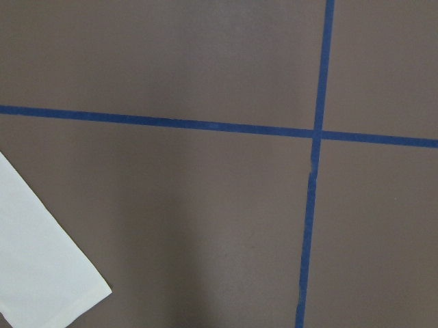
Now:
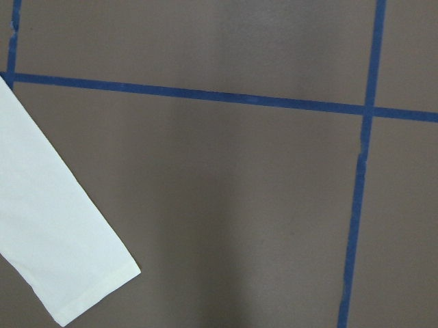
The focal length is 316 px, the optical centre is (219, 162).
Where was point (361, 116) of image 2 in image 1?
[311, 139]
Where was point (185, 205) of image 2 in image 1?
[154, 226]
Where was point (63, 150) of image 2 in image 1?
[30, 178]
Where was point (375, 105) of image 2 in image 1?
[323, 129]
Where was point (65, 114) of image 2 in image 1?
[31, 142]
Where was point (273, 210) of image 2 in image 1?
[235, 227]
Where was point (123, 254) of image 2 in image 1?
[94, 275]
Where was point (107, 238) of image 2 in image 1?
[78, 261]
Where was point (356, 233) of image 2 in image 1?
[309, 243]
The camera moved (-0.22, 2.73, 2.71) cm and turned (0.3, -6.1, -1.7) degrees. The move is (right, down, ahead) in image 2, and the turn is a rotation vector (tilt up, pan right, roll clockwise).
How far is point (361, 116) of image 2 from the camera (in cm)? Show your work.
Same point in image 1: (311, 139)
Lens distortion: small
Without the rotation = (311, 139) rotated by (-0.3, 6.1, 1.7) degrees = (349, 143)
Parallax in y = 143 − 116 = 27 px
Pixels from centre = 143 − 162 = -19 px
Depth = (focal length × move down − pixels from centre × move ahead) ÷ parallax = (316 × 2.73 − (-19) × 2.71) ÷ 27 = (862.68 − (-51.49)) ÷ 27 = 914.17 ÷ 27 = 33.9 cm
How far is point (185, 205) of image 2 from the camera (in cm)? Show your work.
Same point in image 1: (154, 226)
Lens distortion: small
Without the rotation = (154, 226) rotated by (-0.3, 6.1, 1.7) degrees = (187, 225)
Parallax in y = 225 − 205 = 20 px
Pixels from centre = 225 − 162 = 63 px
Depth = (focal length × move down − pixels from centre × move ahead) ÷ parallax = (316 × 2.73 − 63 × 2.71) ÷ 20 = (862.68 − 170.73) ÷ 20 = 691.95 ÷ 20 = 34.6 cm
